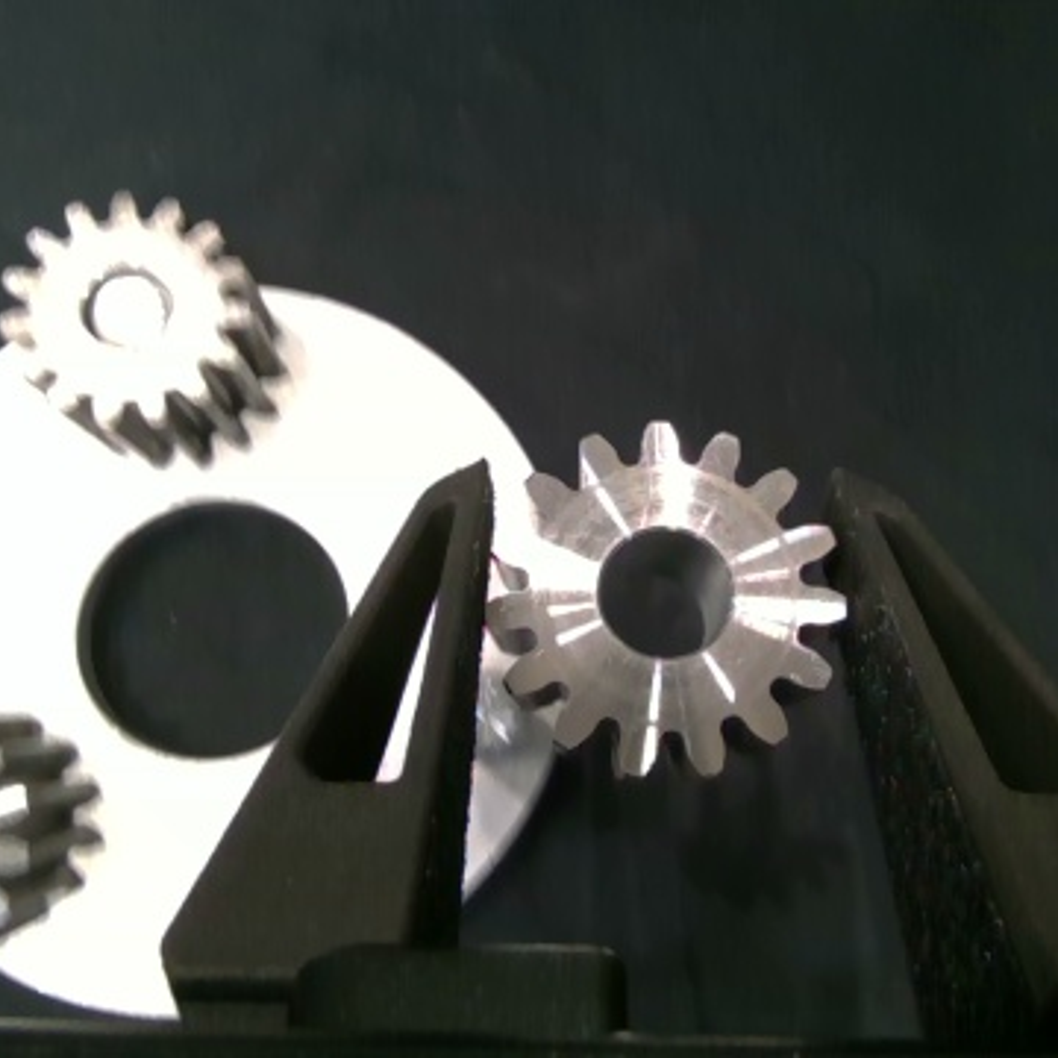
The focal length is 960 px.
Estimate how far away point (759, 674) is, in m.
0.11
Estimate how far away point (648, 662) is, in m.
0.11
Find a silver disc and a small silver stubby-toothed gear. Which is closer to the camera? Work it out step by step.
Silver disc: at (4, 504), depth ≈ 18.1 cm
Small silver stubby-toothed gear: at (656, 527), depth ≈ 11.1 cm
Compare the depths: 11.1 < 18.1
Closer to the camera: small silver stubby-toothed gear
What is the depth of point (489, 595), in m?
0.11
